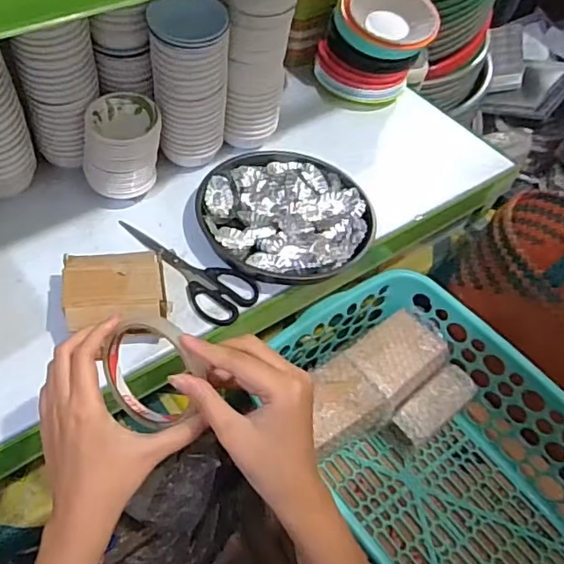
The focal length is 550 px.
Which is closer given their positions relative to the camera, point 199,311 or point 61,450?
point 61,450

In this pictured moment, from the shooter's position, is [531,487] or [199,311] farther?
[531,487]

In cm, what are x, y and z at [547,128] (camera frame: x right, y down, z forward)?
(90.7, -54.0, 213.0)

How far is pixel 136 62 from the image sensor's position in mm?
636

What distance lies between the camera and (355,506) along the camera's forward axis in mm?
728

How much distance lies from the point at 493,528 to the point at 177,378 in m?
0.56

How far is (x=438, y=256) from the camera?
945 millimetres

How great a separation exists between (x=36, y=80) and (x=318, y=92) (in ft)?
1.51

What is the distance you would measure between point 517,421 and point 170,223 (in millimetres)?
526

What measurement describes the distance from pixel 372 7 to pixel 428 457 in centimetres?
63.7

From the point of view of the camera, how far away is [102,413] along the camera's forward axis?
0.36 meters

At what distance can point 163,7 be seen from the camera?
613 mm

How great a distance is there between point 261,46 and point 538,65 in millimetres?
1909

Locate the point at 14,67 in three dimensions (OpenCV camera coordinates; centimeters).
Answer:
(-30.6, -24.4, 58.5)

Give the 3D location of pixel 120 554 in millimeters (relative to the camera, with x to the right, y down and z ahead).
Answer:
(-294, 489, 942)

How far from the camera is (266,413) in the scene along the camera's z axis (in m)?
0.36

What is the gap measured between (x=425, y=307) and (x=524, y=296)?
0.12 metres

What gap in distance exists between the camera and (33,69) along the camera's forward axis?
592 millimetres

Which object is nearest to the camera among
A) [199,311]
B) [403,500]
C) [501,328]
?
[199,311]

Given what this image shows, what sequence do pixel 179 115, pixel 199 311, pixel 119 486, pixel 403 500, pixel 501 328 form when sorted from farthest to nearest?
1. pixel 501 328
2. pixel 403 500
3. pixel 179 115
4. pixel 199 311
5. pixel 119 486

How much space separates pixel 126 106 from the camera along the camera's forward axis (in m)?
0.65

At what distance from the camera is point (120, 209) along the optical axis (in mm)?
682

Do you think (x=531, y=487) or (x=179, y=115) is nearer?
(x=179, y=115)
